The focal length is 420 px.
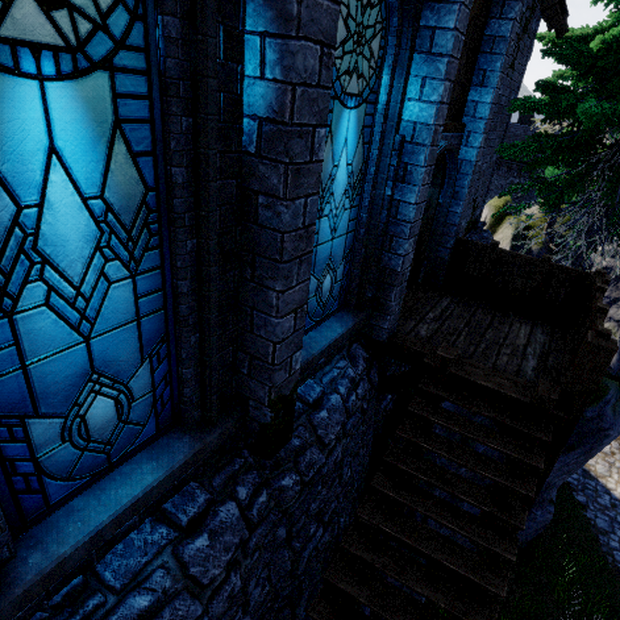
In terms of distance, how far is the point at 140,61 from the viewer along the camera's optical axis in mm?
2385

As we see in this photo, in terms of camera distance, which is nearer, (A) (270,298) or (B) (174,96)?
(B) (174,96)

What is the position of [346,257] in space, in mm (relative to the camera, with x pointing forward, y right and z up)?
(5489, 501, 674)

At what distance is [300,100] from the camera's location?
2812 millimetres

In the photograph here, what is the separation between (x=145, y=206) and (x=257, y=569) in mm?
3765

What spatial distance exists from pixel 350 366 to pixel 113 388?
3773mm

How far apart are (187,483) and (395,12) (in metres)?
5.07

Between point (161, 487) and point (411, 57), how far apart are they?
5212 mm

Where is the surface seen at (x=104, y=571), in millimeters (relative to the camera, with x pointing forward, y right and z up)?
(3217, -1527, -1973)

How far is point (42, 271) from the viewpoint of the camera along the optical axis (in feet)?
7.58

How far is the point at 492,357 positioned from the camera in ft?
21.5

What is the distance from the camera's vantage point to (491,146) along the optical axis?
35.1ft

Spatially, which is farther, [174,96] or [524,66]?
[524,66]

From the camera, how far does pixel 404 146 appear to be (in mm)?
5423

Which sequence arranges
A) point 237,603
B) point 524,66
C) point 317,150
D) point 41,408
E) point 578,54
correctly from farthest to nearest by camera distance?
point 524,66, point 578,54, point 237,603, point 317,150, point 41,408

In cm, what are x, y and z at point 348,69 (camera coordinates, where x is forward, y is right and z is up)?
(408, 38, 227)

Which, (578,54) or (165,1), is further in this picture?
(578,54)

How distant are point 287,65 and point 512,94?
1049 cm

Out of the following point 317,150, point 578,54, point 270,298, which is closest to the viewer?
point 317,150

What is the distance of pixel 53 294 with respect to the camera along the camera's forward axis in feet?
7.86

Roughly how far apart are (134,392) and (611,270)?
1077 inches

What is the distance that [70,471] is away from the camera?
2.87m

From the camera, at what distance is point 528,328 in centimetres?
761
